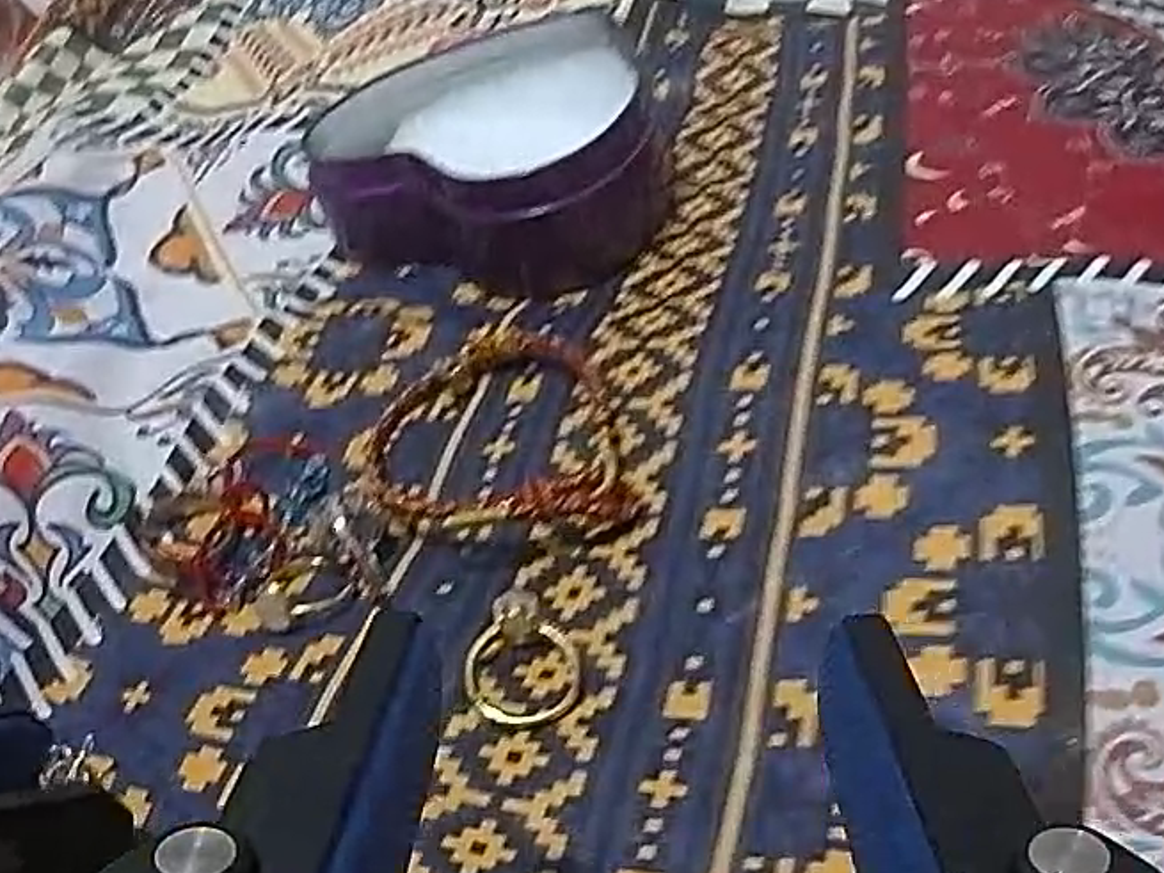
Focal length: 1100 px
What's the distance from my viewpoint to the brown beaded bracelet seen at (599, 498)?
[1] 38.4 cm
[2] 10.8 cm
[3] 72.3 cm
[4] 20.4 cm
[4] 20.4 cm

